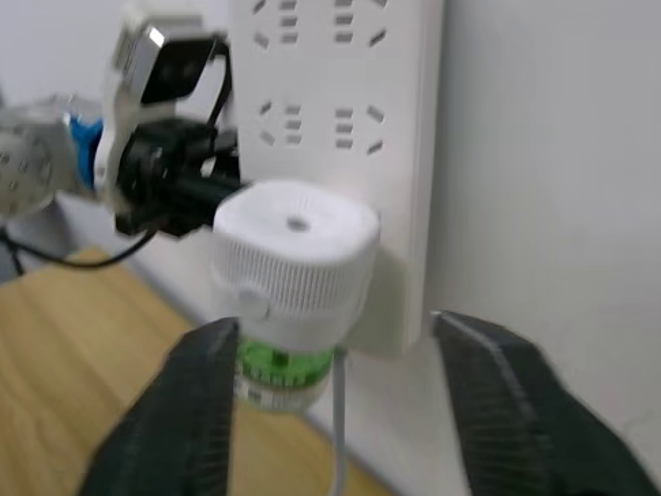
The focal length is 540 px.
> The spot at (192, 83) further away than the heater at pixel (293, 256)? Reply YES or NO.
YES
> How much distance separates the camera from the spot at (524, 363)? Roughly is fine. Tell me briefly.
8 centimetres or so.
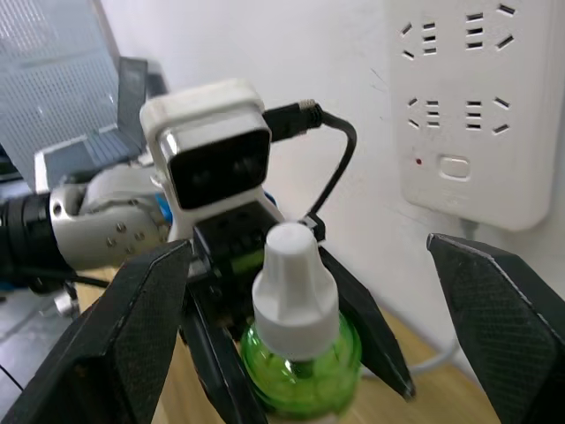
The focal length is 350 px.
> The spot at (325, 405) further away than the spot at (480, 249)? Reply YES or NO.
YES
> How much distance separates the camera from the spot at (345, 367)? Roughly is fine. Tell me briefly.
12 centimetres or so.
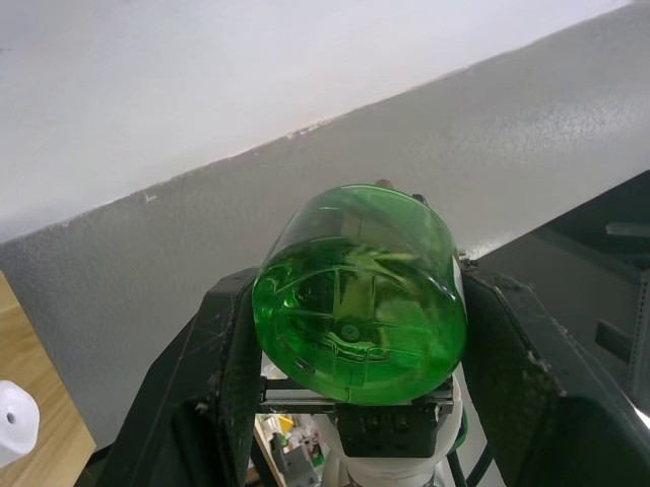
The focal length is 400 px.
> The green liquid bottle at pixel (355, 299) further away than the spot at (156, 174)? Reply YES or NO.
NO
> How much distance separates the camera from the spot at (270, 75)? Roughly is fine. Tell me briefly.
39 centimetres or so.
